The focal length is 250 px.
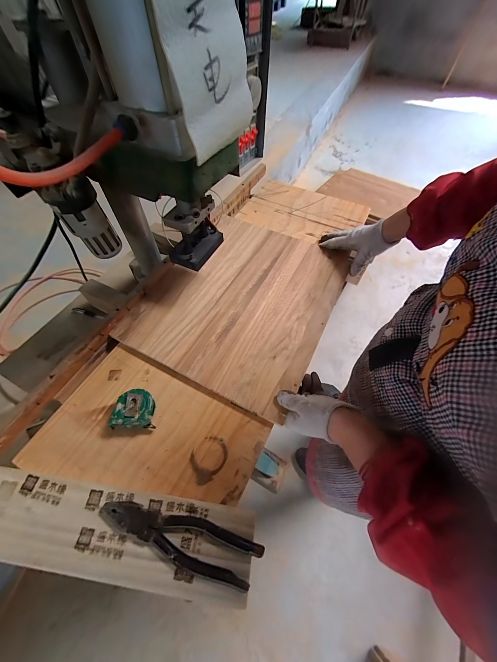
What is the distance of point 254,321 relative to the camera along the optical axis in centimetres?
48.2

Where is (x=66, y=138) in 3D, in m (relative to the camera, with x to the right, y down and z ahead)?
(-0.236, -0.251, 0.325)

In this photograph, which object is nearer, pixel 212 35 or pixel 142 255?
pixel 212 35

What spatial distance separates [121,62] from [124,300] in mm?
391

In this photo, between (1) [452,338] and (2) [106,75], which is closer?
(1) [452,338]

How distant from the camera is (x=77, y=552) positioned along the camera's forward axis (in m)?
0.297

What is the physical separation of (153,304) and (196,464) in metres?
0.305

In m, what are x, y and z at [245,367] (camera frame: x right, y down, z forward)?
(-0.005, 0.063, 0.428)

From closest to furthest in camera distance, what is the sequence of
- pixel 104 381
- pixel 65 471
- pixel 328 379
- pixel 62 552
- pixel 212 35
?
pixel 212 35 < pixel 62 552 < pixel 65 471 < pixel 104 381 < pixel 328 379

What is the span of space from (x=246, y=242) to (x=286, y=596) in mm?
1120

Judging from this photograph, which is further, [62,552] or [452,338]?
[62,552]

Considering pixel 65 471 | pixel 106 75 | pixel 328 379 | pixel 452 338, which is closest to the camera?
pixel 452 338

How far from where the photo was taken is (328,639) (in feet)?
2.574

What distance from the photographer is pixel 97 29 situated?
247 mm

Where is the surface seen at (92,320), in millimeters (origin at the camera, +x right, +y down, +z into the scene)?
(-382, -25, 611)

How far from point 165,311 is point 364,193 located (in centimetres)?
116.1

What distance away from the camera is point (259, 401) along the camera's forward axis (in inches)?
15.63

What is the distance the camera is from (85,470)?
355 mm

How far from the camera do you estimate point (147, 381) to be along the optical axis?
16.89 inches

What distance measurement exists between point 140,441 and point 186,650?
858mm

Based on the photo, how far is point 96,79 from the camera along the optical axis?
270 millimetres

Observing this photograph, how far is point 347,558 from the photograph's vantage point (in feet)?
2.819

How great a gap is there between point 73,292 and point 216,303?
0.977 metres
